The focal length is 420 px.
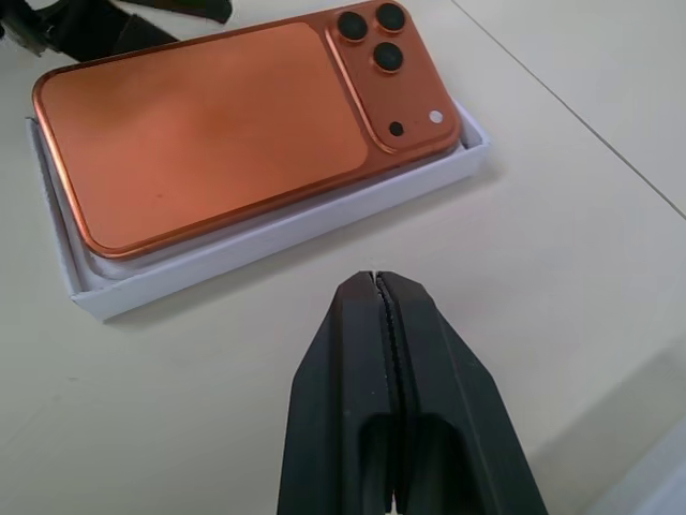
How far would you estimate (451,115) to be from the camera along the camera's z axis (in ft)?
0.631

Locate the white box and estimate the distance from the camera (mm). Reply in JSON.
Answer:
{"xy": [268, 241], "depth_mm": 173}

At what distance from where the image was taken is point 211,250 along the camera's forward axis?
160mm

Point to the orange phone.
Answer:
(215, 123)

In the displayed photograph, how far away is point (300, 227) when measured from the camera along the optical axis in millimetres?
177

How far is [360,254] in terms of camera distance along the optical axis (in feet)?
0.621

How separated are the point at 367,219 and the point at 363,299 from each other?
122 millimetres

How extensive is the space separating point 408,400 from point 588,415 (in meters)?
0.138

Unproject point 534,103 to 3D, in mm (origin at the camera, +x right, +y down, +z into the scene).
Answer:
(116, -90, 246)

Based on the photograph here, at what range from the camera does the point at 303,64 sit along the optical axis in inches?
7.14

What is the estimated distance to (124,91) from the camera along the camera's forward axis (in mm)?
161

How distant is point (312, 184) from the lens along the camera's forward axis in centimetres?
16.9

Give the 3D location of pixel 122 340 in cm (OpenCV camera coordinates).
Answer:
(-8.4, 3.3, 16.5)

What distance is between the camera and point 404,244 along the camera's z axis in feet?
0.636

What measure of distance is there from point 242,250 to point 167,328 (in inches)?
1.70
